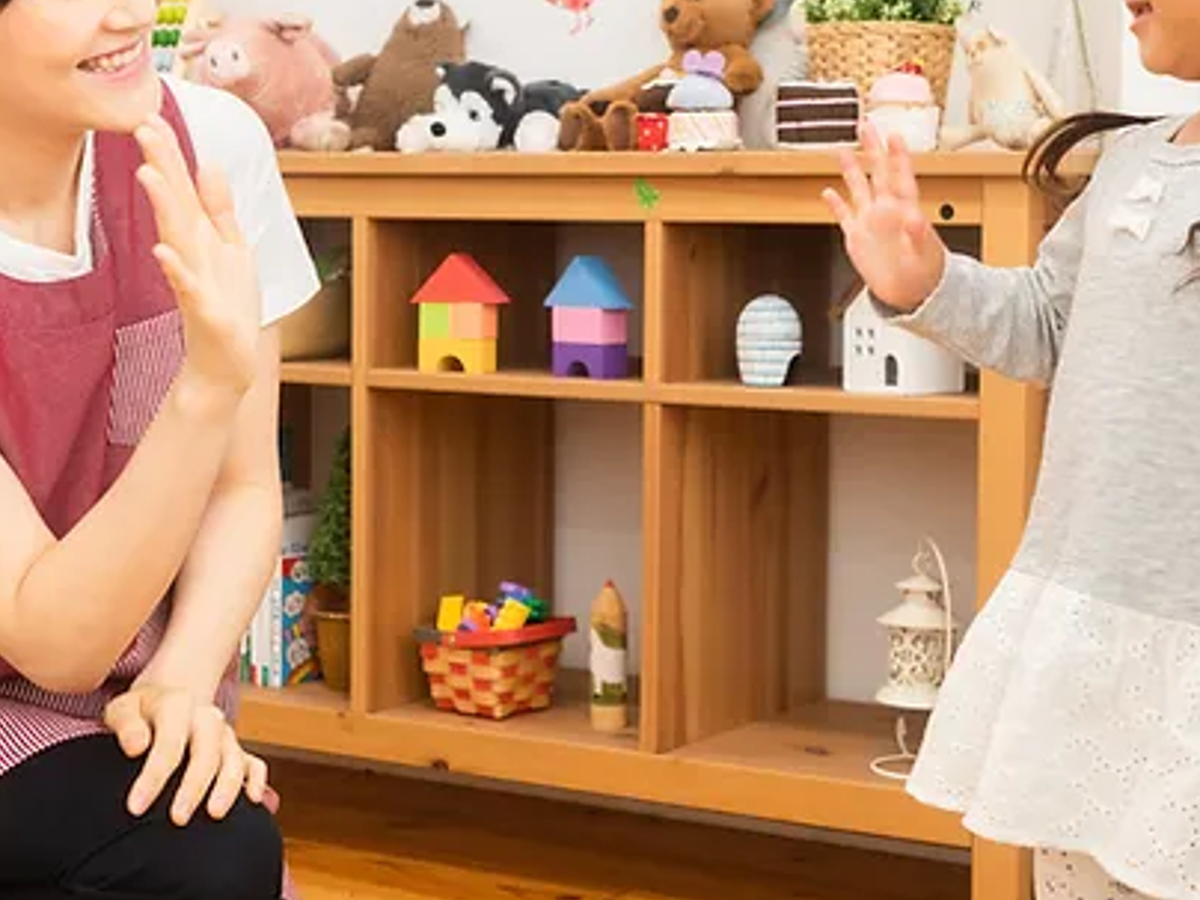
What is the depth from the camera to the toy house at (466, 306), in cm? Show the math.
Edges: (460, 253), (460, 373)
Physical size parallel to the image plane ≈ 12.9 cm
Apparent size = 373 − 253 = 120 px
Focal length ≈ 2320 px
Depth = focal length × physical size / apparent size = 2320 × 12.9 / 120 = 249.4 cm
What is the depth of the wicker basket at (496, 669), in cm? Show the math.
Edges: (417, 649), (574, 633)
Physical size parallel to the image plane ≈ 16.6 cm
Apparent size = √((574 − 417)² + (649 − 633)²) = 158 px
Depth = focal length × physical size / apparent size = 2320 × 16.6 / 158 = 243.7 cm
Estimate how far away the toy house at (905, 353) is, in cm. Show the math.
Edges: (840, 369), (965, 369)
Physical size parallel to the image plane ≈ 12.0 cm
Apparent size = 965 − 840 = 125 px
Depth = focal length × physical size / apparent size = 2320 × 12.0 / 125 = 222.7 cm
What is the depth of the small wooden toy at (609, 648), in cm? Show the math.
Edges: (609, 580), (608, 734)
Physical size parallel to the image plane ≈ 15.9 cm
Apparent size = √((609 − 608)² + (734 − 580)²) = 154 px
Depth = focal length × physical size / apparent size = 2320 × 15.9 / 154 = 239.5 cm
